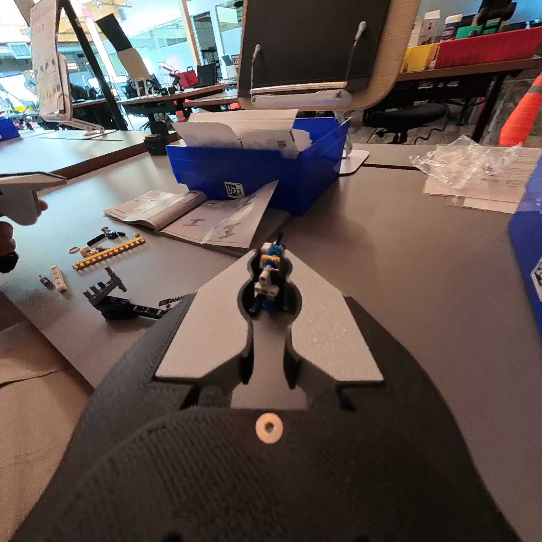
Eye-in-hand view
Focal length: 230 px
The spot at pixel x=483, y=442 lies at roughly 6 inches from the camera.
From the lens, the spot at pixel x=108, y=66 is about 182 inches away.
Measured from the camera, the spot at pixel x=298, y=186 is 13 inches away.
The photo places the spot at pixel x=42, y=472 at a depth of 6 inches.
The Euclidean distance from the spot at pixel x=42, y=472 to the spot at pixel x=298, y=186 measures 15 inches.
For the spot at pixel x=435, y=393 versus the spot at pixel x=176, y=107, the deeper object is the spot at pixel x=176, y=107.
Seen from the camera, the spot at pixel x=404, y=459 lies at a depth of 2 inches.
